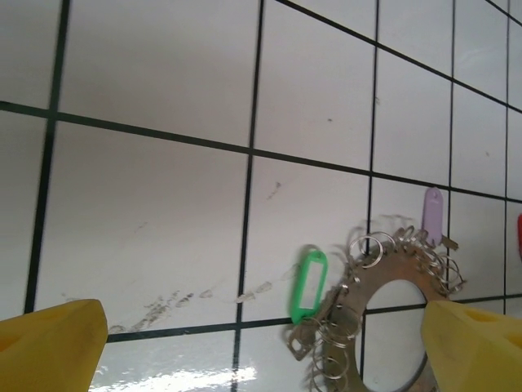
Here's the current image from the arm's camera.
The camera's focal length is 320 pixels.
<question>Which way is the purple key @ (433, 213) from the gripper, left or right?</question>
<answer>To reach the purple key @ (433, 213), the hand has to go right.</answer>
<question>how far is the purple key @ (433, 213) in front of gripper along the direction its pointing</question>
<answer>Along the gripper's pointing direction, the purple key @ (433, 213) lies ahead of the fingertips by 16.8 centimetres.</answer>
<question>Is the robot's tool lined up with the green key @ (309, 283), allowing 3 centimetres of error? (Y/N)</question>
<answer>N</answer>
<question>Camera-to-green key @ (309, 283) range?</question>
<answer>The green key @ (309, 283) lies at roughly 20.5 centimetres from the camera.</answer>
